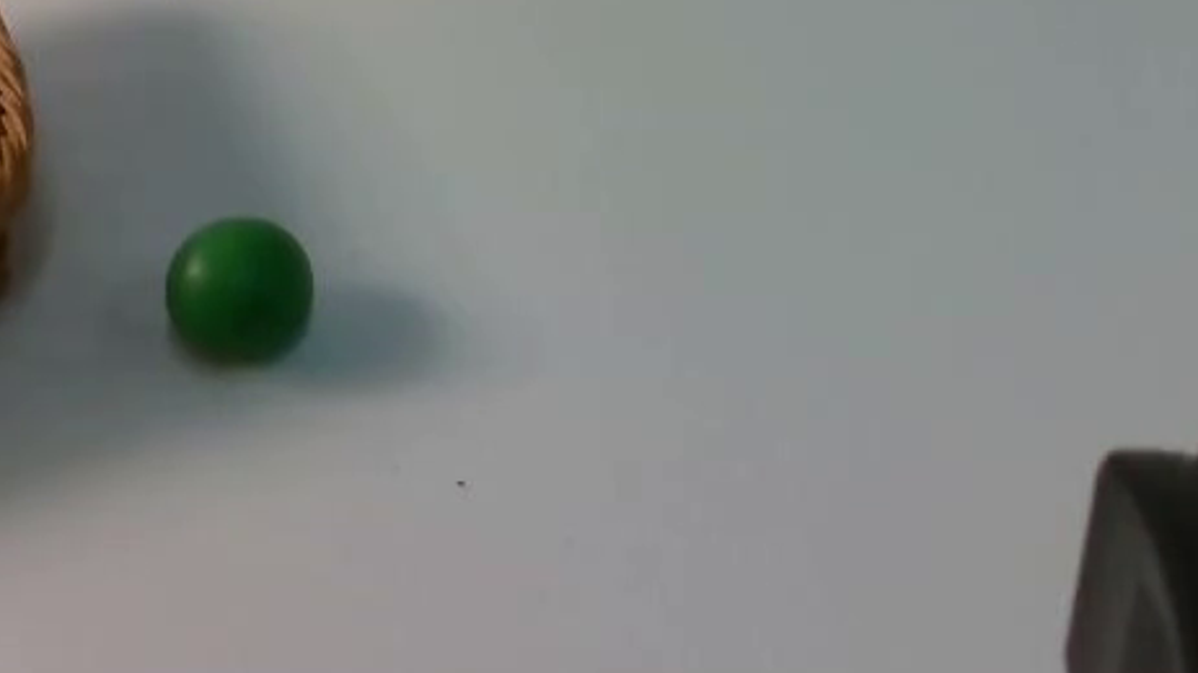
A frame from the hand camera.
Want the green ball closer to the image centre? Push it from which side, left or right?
left
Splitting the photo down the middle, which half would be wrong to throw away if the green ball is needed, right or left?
left
